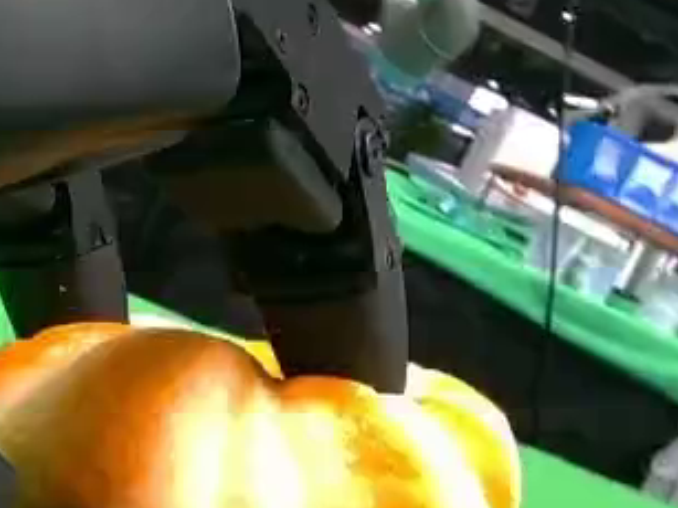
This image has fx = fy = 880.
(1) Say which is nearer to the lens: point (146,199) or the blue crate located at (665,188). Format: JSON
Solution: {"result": "point (146,199)"}
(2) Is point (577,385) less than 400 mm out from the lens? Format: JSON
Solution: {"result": false}
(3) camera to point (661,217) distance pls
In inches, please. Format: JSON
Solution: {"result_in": 38.9}
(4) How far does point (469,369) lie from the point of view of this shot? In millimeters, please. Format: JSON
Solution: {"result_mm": 905}
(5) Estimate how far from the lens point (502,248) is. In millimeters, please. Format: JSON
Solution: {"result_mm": 960}
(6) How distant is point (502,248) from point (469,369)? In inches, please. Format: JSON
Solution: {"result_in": 5.6}
